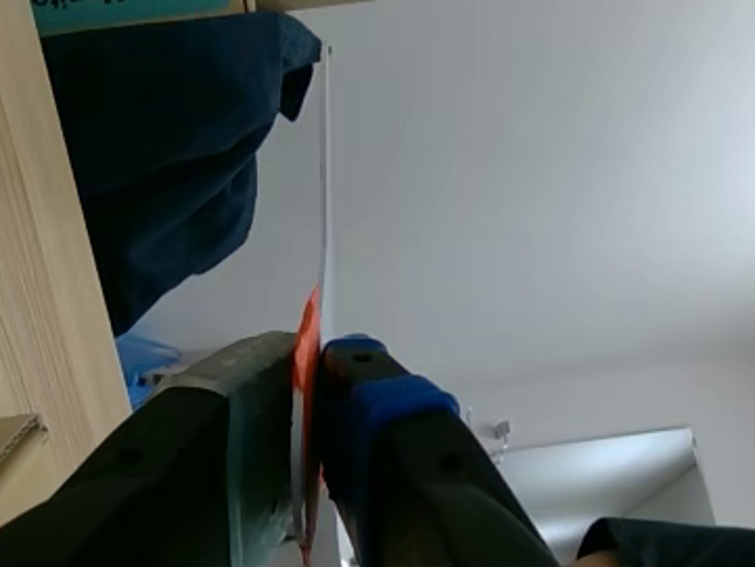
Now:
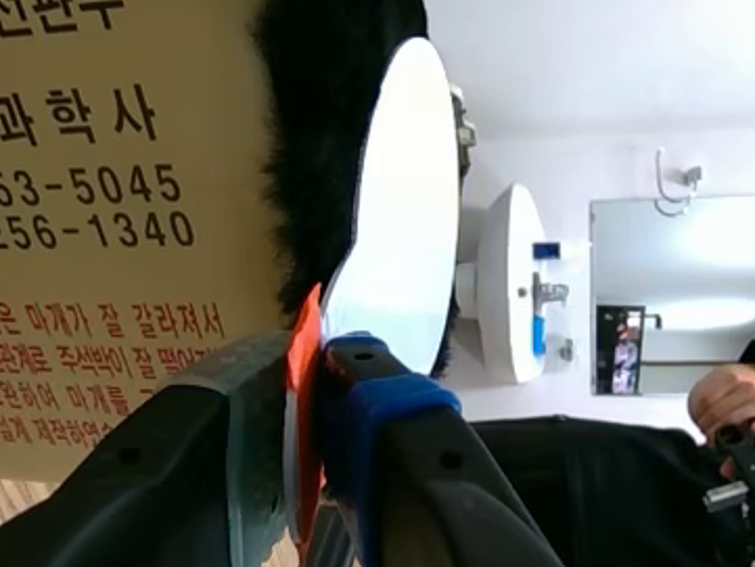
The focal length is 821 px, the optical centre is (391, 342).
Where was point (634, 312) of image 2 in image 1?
hidden
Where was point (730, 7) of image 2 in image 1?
[507, 291]
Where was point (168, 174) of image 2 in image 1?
out of view
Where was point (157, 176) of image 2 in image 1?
out of view
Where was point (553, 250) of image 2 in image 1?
hidden
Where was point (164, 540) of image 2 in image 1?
on the gripper
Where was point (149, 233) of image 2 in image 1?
out of view
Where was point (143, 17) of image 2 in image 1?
out of view
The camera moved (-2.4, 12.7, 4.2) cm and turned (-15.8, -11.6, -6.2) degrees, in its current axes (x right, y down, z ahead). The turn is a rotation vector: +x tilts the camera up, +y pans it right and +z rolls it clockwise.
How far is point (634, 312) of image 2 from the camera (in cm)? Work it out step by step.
In image 1: hidden, so can't triangulate
Estimated depth ≈ 254.1 cm
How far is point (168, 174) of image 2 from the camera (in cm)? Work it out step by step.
In image 1: out of view, so can't triangulate
Estimated depth ≈ 12.4 cm
